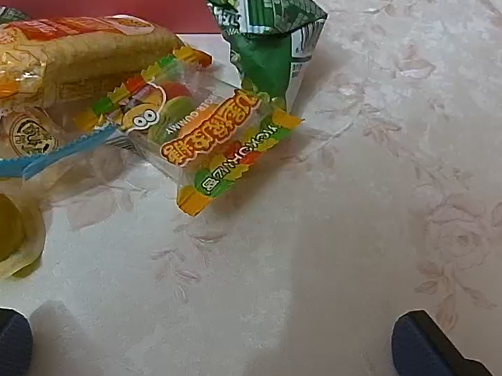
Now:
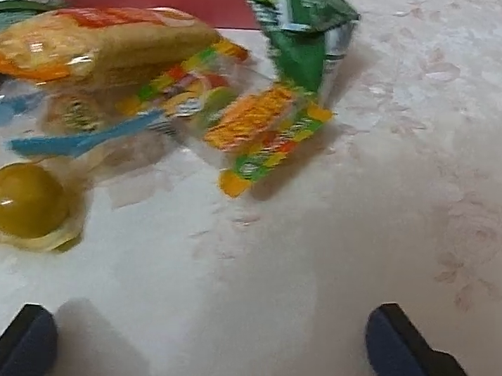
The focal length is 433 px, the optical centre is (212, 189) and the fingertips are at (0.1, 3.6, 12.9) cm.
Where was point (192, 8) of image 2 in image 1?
[152, 14]
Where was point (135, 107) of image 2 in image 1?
[91, 122]
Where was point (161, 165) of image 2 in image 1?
[121, 181]
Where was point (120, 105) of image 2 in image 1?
[76, 120]
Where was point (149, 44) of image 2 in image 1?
[104, 54]
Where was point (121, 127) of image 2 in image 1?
[75, 144]
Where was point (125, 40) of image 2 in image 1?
[78, 51]
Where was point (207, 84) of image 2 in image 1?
[165, 95]
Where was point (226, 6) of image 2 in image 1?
[189, 11]
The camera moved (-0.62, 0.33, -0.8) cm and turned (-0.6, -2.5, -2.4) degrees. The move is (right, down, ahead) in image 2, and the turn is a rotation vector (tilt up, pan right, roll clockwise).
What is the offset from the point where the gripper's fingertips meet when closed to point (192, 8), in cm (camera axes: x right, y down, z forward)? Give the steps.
Match in image 1: (152, 14)
Lens distortion: too large to triangulate
Depth ≈ 19.4 cm
Right of the camera ≈ -0.9 cm
Down from the camera ≈ -8.7 cm
Offset = (right, down, depth) - fingertips = (-0.9, -8.7, 19.4) - (0.1, 3.6, 12.9) = (-1.0, -12.3, 6.5) cm
Between the fingers? no
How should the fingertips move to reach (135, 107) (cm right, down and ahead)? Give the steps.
Match in image 1: (91, 122)
Lens distortion: too large to triangulate
Depth ≈ 15.0 cm
Right of the camera = (x - centre x) · depth / focal length = (135 - 212) · 15.0 / 433 = -2.7 cm
Down from the camera = (y - centre y) · depth / focal length = (107 - 189) · 15.0 / 433 = -2.8 cm
Offset = (right, down, depth) - fingertips = (-2.7, -2.8, 15.0) - (0.1, 3.6, 12.9) = (-2.8, -6.4, 2.1) cm
Between the fingers? no
